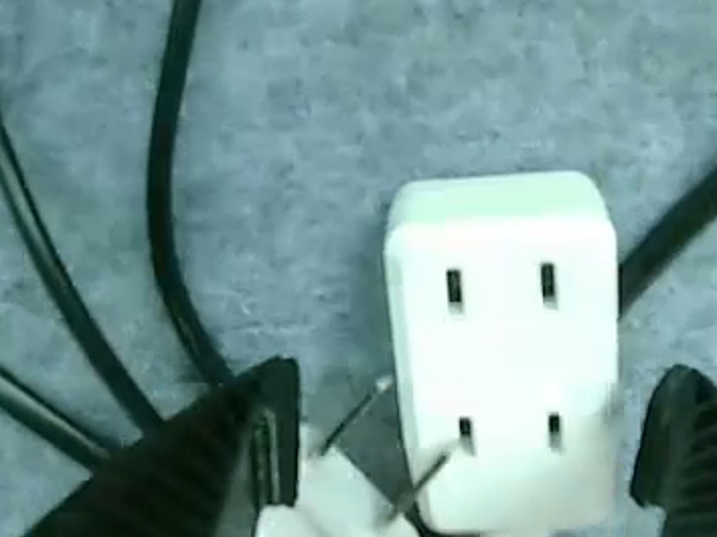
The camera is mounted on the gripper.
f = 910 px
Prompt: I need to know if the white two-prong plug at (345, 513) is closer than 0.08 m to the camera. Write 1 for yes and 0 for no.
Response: 0

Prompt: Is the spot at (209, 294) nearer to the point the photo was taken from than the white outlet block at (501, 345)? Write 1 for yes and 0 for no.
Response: 0

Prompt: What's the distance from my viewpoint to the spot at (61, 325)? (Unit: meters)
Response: 0.158

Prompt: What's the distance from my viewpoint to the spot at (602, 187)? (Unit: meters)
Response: 0.144

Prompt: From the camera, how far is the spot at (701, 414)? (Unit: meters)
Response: 0.116

